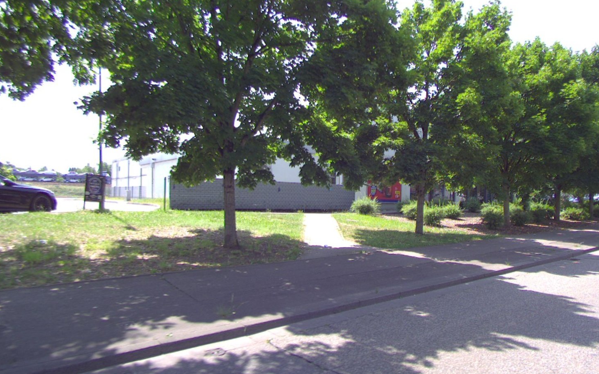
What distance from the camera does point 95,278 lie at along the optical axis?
6.60 m

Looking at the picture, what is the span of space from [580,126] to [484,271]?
1305cm

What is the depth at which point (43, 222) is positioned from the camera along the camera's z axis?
11.0 meters

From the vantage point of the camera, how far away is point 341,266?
837cm

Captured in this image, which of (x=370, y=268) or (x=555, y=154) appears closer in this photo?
(x=370, y=268)

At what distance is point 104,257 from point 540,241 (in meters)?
14.2

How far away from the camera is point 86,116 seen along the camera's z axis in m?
7.56

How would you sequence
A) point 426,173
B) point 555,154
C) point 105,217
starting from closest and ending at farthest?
point 105,217 < point 426,173 < point 555,154

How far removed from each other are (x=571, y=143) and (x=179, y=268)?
55.9 ft

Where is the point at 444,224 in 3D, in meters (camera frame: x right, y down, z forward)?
(6.91, 1.72, 19.12)

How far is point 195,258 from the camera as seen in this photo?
871 centimetres

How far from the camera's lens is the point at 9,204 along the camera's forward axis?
12.5 m

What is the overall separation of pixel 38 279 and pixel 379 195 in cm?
2219

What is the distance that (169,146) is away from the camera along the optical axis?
39.8ft

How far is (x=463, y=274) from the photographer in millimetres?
8248

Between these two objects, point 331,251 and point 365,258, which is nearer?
point 365,258

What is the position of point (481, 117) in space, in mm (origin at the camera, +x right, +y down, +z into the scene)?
(7023, -2575, 15616)

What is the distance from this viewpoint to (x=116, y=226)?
1165 centimetres

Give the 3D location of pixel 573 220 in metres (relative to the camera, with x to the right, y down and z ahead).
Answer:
(17.41, 2.08, 25.22)

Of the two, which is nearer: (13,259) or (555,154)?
(13,259)

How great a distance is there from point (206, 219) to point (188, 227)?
167 centimetres

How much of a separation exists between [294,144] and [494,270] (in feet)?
18.9

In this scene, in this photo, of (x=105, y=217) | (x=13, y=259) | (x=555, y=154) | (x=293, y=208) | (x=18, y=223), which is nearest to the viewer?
(x=13, y=259)
